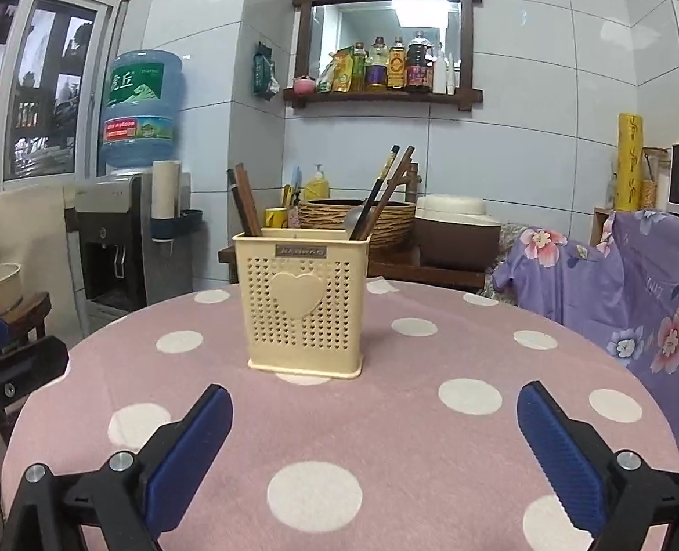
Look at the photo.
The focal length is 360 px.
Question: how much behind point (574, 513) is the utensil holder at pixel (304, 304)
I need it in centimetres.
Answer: 31 cm

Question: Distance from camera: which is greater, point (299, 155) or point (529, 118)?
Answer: Point (299, 155)

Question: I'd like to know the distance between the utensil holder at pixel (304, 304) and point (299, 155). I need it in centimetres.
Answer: 117 cm

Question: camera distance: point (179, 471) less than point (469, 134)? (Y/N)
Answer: Y

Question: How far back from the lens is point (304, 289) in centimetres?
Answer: 37 cm

